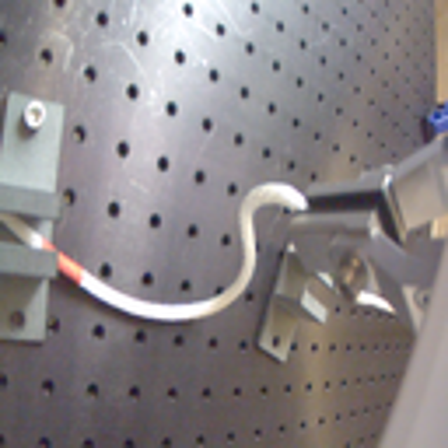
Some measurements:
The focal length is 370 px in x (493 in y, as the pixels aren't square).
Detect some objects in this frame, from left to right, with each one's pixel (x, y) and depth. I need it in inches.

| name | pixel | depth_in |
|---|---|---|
| metal bracket | [12, 257] | 5.2 |
| gray mounting bracket | [33, 131] | 6.2 |
| metal bracket | [40, 204] | 5.5 |
| gray mounting bracket | [292, 299] | 9.3 |

